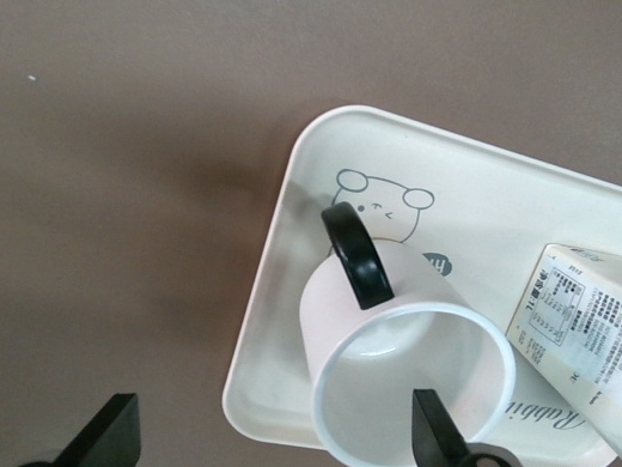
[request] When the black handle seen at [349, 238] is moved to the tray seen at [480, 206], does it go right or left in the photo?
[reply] right
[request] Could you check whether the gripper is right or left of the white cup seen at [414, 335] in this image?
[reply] left
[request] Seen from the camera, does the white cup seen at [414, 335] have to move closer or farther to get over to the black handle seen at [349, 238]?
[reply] closer
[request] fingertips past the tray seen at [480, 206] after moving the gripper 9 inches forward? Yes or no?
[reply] yes
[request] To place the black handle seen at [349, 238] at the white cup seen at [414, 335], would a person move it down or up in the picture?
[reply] down
